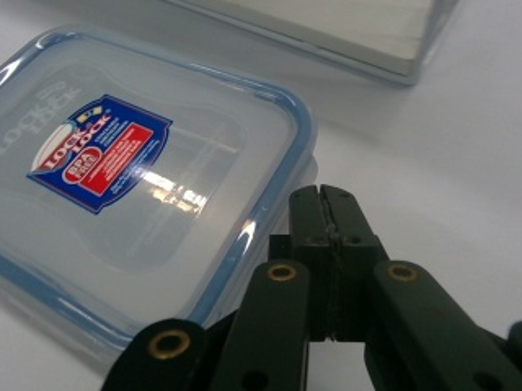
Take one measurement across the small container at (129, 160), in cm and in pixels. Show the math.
Actual size: about 14.1 cm
Opposite edges: (28, 312), (182, 60)
Size in pixels = sqrt((182 - 28)^2 + (312 - 60)^2) = 295 px
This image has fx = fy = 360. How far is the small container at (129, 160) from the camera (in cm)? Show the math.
Depth = focal length * actual size / size in pixels = 360 * 14.1 / 295 = 17.2 cm
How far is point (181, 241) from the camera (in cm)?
14.7
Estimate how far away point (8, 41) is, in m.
0.224
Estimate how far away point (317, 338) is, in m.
0.079
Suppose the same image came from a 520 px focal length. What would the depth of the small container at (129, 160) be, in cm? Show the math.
Depth = focal length * actual size / size in pixels = 520 * 14.1 / 295 = 24.9 cm
